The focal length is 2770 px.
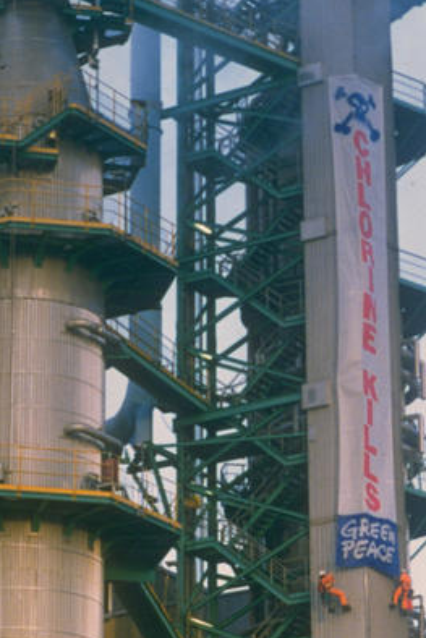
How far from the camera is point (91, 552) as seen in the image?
3160 inches

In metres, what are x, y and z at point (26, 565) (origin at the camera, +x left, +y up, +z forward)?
(5.26, -6.97, 78.52)

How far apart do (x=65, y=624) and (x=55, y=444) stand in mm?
5153

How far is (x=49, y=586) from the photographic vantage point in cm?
7860

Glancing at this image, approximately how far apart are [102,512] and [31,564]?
2543mm

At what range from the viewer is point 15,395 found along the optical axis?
8003cm

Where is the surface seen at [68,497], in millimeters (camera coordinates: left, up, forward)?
(4049, -5025, 78065)

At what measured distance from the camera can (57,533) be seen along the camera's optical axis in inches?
3119

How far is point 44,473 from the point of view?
79045mm

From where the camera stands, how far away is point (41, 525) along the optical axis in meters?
79.0

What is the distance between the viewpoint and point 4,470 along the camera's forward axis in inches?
3082

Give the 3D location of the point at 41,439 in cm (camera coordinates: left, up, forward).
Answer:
(492, -346, 7964)

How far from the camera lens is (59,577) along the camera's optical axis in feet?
259

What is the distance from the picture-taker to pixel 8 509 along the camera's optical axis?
257ft
